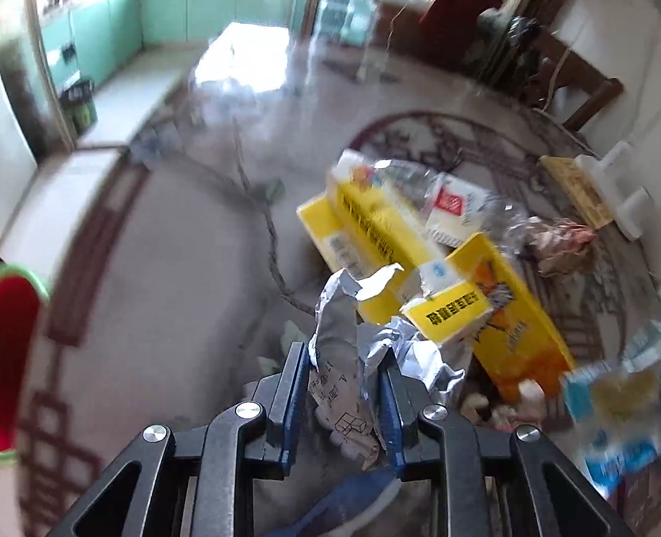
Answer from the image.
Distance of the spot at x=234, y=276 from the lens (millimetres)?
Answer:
Maybe 216 millimetres.
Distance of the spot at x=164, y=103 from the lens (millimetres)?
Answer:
Maybe 303 millimetres.
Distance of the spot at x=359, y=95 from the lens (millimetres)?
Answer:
Maybe 373 millimetres.
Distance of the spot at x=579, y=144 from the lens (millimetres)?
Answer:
Maybe 523 millimetres.
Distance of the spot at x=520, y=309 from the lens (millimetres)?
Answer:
Maybe 171 millimetres.
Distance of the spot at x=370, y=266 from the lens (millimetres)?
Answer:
Maybe 195 millimetres.
